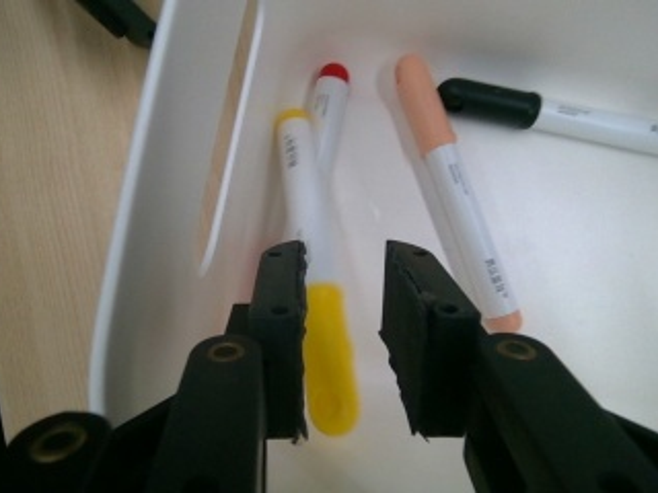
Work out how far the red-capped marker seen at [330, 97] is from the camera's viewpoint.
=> 205 millimetres
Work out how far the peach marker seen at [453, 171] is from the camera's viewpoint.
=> 208 millimetres
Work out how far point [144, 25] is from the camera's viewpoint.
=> 195 millimetres
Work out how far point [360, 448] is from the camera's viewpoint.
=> 205 millimetres
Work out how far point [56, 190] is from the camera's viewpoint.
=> 205 millimetres
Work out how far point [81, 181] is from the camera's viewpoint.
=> 206 millimetres
